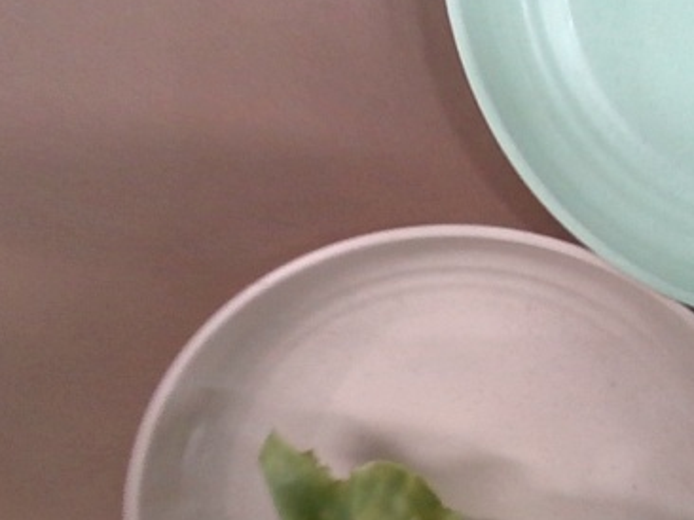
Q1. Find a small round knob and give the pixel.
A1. I'd need a view that shows the small round knob, and this one doesn't.

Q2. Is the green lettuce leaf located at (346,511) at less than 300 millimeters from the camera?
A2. Yes.

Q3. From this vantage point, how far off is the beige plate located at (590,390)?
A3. 202 millimeters.

